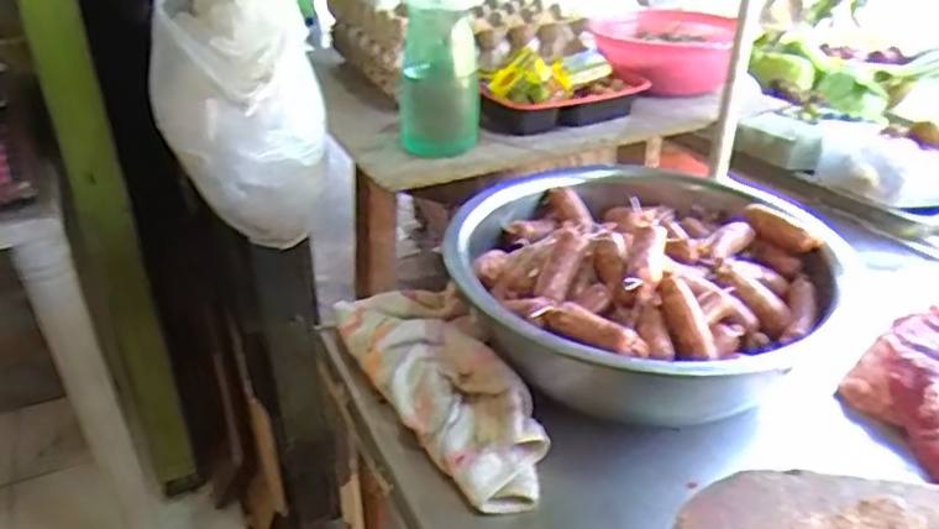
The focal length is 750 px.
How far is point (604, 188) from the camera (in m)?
0.680
